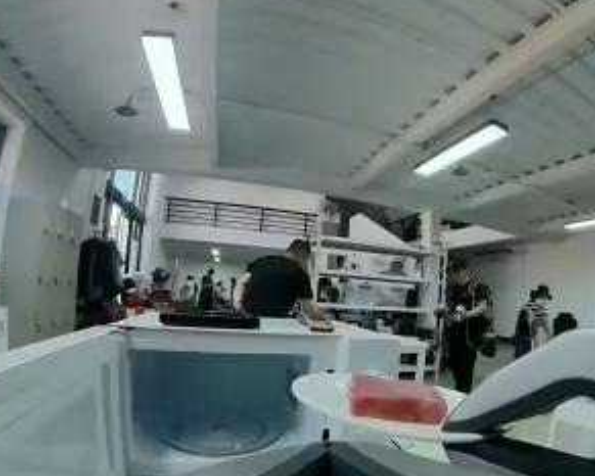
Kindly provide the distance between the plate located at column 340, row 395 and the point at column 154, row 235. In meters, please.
4.800 m
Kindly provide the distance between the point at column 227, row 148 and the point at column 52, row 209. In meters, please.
1.974 m
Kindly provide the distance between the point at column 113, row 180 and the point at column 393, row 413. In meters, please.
5.226 m
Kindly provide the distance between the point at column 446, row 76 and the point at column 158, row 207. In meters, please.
4.047 m
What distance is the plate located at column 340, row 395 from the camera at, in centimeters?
17.4 cm
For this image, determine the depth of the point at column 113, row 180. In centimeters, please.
443.4 cm
